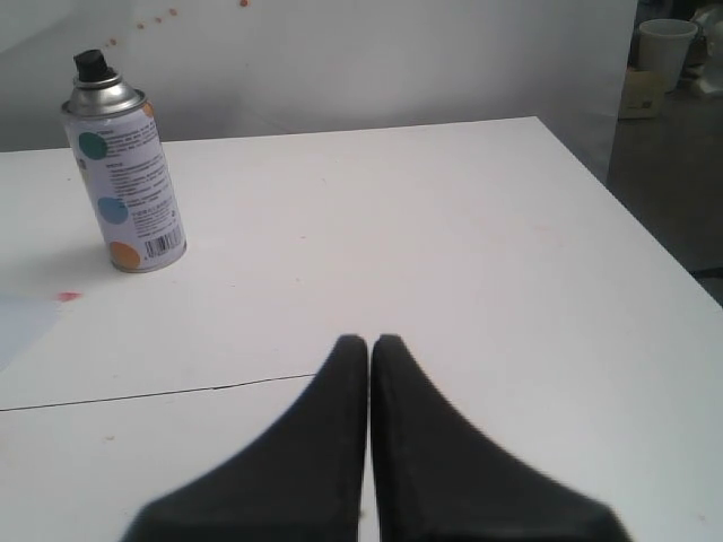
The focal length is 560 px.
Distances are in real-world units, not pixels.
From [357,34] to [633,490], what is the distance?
0.575 m

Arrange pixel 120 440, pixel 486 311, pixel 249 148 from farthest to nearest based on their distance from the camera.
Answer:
1. pixel 249 148
2. pixel 486 311
3. pixel 120 440

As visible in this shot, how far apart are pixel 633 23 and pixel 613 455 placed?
0.572 meters

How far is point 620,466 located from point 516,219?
0.257 m

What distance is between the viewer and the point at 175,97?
2.350ft

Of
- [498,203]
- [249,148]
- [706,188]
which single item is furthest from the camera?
[706,188]

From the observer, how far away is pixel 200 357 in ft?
1.227

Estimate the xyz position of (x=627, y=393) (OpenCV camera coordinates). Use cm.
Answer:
(16.2, 8.8, 34.1)

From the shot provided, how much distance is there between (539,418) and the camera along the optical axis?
32.7 centimetres

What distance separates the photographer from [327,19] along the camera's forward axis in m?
0.677

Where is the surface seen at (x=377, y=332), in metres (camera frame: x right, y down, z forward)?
(0.012, 0.059, 0.390)

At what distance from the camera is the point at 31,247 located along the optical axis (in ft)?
1.616

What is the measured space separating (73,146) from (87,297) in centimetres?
11.5

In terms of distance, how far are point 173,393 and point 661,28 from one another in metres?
3.791

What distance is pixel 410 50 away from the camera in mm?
699

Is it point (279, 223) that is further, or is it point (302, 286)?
point (279, 223)

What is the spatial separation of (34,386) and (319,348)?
18.1cm

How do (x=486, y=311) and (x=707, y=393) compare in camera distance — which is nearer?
(x=707, y=393)

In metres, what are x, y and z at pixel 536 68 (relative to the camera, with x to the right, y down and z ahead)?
(0.224, -0.231, 0.714)

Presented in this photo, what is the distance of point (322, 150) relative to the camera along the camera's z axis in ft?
2.130

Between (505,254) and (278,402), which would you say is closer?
(278,402)

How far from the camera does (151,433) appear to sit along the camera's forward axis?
0.324 m

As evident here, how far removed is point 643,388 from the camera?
343 mm
